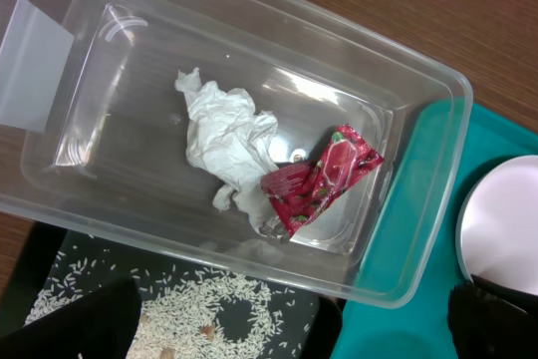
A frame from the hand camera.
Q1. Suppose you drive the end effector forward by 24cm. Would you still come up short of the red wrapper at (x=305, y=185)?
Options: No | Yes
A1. No

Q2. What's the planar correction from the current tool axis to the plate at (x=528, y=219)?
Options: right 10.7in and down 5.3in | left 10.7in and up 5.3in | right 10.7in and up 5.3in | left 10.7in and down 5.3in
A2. right 10.7in and down 5.3in

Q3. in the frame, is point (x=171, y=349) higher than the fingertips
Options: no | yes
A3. no

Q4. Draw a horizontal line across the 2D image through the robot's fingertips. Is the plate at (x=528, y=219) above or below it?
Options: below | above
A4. above

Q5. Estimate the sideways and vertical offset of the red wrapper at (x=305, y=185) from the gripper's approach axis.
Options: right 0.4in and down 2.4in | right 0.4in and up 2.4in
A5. right 0.4in and down 2.4in

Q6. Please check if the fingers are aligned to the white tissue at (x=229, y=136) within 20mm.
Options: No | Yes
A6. No

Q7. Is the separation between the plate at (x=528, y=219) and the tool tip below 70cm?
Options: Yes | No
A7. Yes

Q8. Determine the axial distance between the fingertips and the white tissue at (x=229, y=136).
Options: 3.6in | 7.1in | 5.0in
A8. 7.1in

